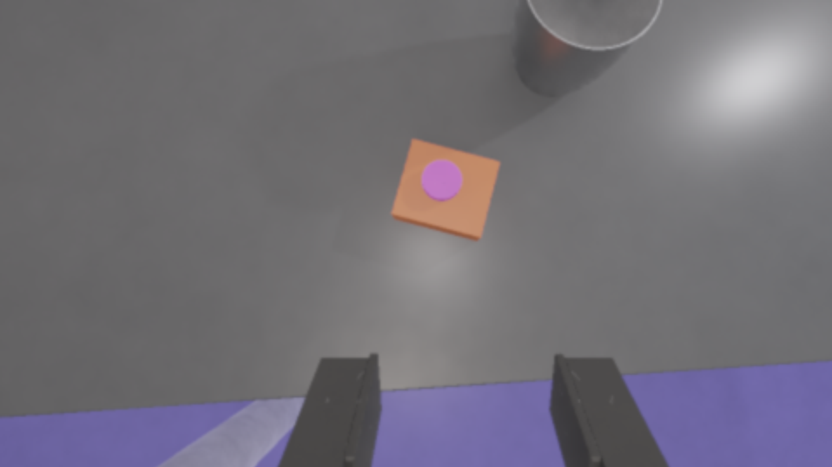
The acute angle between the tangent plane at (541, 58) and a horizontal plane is 87 degrees.
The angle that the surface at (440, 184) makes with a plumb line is 90 degrees.
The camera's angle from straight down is 7 degrees.
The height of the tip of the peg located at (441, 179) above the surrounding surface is 10mm.
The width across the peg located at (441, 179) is 32mm.
